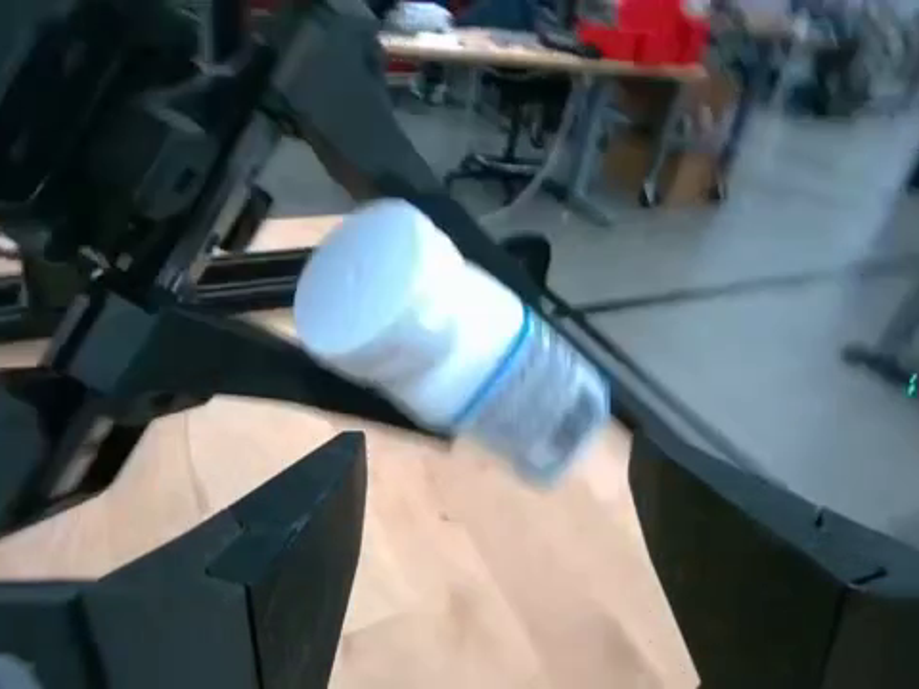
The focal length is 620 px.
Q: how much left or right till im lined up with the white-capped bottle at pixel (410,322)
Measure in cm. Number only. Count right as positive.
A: -1.6
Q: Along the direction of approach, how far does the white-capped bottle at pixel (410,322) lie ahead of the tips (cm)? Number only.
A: 2.5
